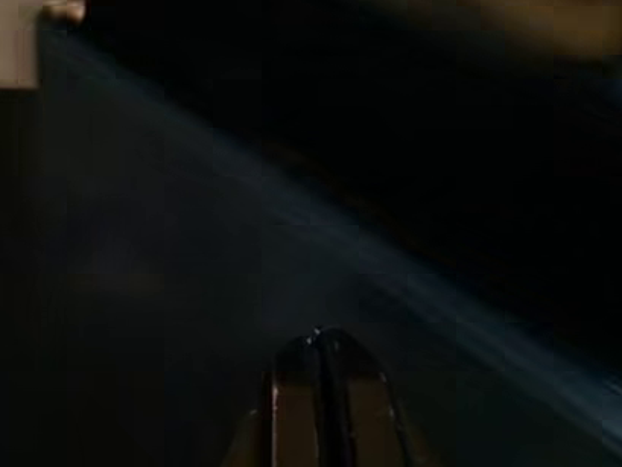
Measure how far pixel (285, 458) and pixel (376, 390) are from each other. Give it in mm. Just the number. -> 15
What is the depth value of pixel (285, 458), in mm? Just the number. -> 81
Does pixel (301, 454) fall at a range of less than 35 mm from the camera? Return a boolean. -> False
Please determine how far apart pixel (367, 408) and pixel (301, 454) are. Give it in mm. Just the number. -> 11
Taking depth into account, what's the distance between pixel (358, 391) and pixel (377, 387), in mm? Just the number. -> 3
